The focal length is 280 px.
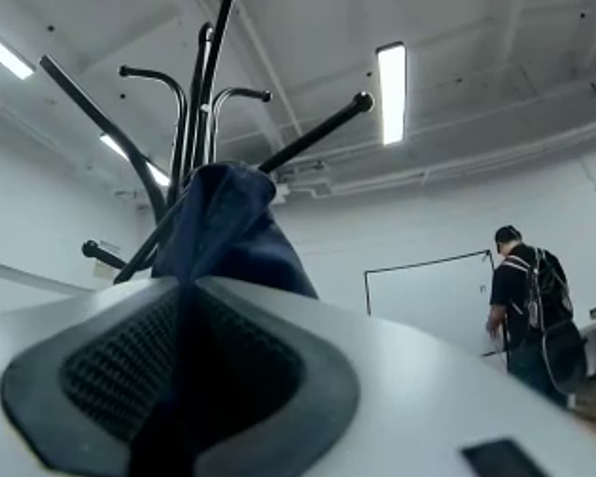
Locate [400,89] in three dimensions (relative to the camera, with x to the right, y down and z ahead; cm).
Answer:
(83.3, -104.0, 205.0)

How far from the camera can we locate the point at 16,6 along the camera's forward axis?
1.025 metres

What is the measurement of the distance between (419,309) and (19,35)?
448.9 centimetres

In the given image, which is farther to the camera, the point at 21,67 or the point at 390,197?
the point at 390,197

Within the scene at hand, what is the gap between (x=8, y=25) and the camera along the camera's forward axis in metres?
1.131

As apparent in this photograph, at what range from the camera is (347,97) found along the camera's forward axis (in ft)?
10.217

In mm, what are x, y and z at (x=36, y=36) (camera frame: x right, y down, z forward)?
(-2243, -1706, 1366)

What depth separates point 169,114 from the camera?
9.184 feet

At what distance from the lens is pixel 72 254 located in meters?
3.081

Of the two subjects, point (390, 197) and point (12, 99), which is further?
point (390, 197)

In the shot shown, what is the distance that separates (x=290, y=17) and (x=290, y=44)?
0.282m

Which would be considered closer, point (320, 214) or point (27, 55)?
point (27, 55)

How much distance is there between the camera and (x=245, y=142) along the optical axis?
137.77 inches

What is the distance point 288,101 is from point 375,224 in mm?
1808

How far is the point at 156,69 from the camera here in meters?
2.158

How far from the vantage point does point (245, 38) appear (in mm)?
2046

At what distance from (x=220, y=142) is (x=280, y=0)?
1984mm

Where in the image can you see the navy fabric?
(226,222)
